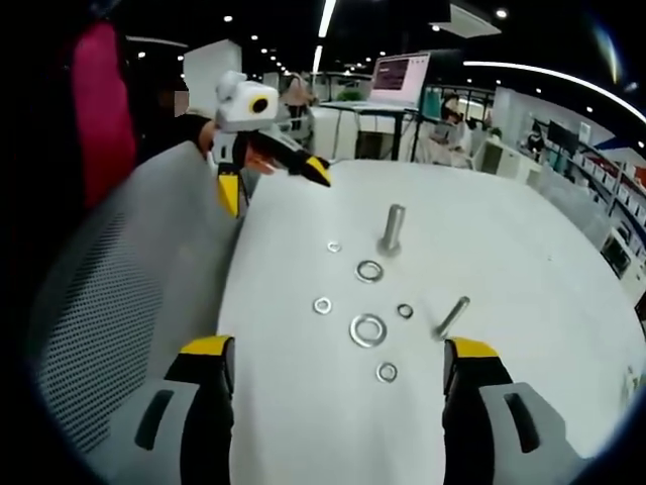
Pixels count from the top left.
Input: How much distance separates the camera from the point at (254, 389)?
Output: Its depth is about 14.5 centimeters.
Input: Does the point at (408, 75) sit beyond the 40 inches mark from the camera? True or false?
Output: False.
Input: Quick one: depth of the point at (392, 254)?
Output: 27.2 centimeters, roughly.
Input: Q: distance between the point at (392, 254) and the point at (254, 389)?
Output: My estimate is 22.3 centimeters.
